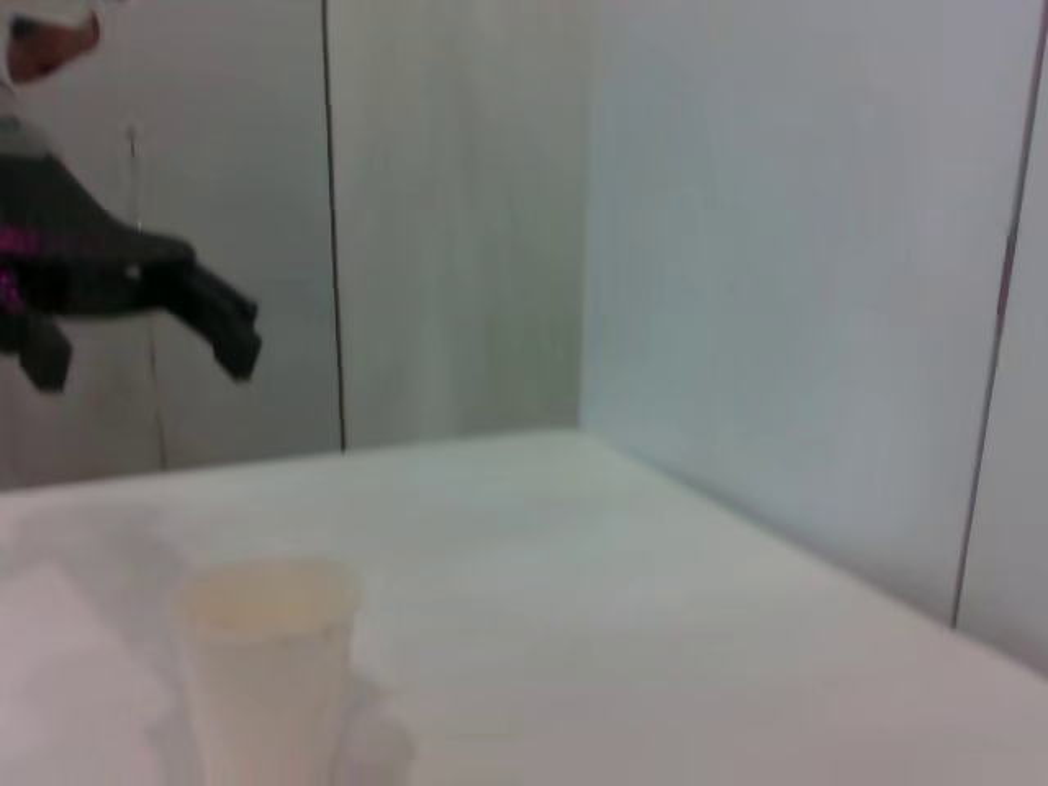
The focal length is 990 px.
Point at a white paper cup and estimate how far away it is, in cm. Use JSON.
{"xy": [266, 664], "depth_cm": 37.7}
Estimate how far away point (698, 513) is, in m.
0.741
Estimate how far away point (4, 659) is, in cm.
50.3
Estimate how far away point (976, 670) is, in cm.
53.1
